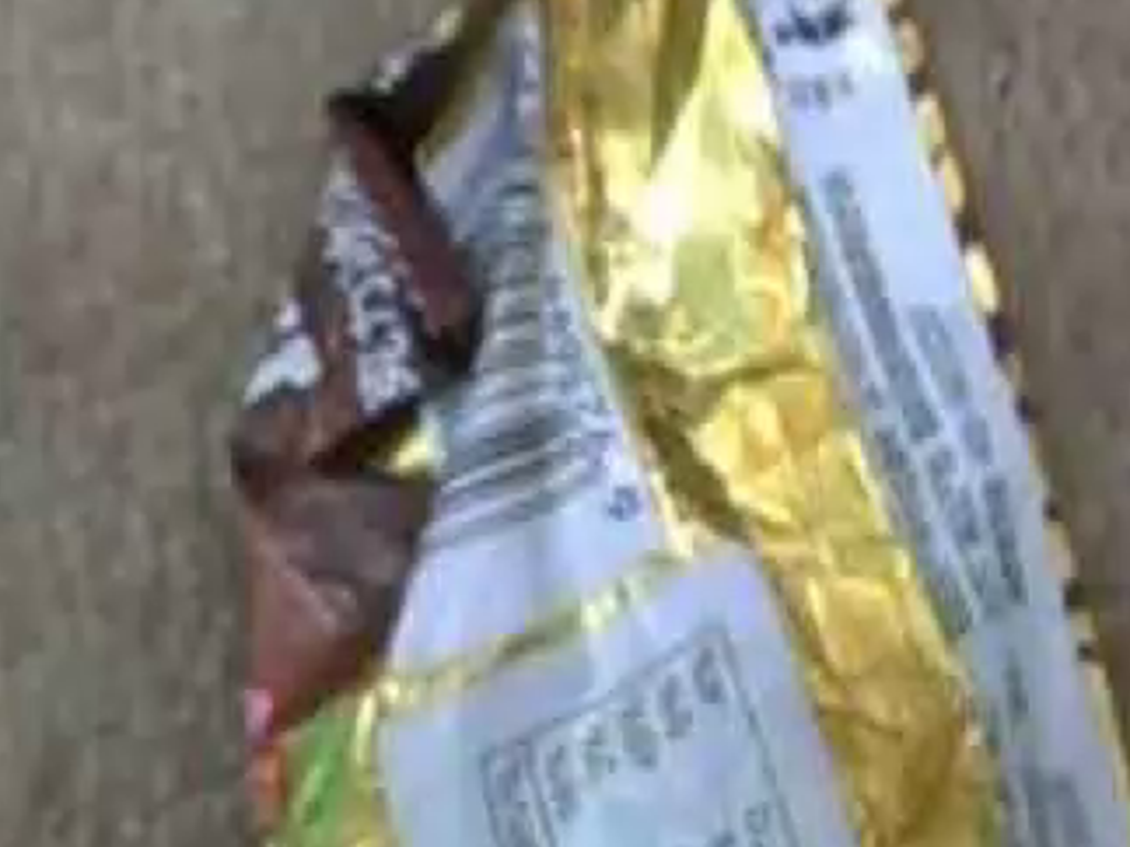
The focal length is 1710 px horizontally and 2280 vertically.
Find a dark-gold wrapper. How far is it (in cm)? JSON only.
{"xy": [701, 754], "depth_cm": 13.0}
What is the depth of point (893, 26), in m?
0.148
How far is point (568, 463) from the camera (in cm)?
13.4
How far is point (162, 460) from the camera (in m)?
0.153
